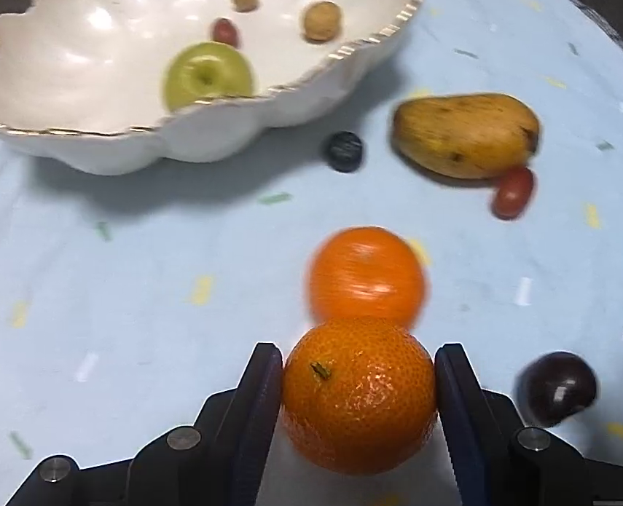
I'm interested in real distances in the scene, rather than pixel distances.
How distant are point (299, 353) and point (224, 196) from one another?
0.120m

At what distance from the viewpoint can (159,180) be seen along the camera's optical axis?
225 millimetres

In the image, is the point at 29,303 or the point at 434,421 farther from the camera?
the point at 29,303

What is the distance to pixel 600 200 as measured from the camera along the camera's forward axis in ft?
0.650

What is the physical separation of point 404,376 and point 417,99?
0.153 m

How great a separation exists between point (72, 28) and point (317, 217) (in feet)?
0.817

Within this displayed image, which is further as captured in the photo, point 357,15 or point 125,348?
point 357,15

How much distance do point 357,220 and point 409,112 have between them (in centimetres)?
5.9

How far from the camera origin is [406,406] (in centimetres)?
10.3

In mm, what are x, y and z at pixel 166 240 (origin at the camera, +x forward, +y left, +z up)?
(205, 69, 6)

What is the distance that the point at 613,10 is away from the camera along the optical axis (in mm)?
347

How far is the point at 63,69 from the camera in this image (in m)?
0.264

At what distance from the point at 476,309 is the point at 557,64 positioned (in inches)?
8.16

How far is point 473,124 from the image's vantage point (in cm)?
19.0

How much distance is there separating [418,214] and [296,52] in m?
0.142

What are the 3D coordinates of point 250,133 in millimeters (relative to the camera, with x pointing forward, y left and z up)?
(188, 27, 51)

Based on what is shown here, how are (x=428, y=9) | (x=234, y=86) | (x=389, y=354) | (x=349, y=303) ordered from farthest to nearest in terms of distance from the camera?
(x=428, y=9), (x=234, y=86), (x=349, y=303), (x=389, y=354)

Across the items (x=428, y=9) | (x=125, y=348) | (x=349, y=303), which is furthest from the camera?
(x=428, y=9)

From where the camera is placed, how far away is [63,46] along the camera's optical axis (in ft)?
0.879

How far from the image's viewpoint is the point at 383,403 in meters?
0.103

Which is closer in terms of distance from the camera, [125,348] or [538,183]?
[125,348]

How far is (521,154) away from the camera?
0.620ft

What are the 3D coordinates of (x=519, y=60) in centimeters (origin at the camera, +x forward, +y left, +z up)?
(26.5, -14.2, 13.4)
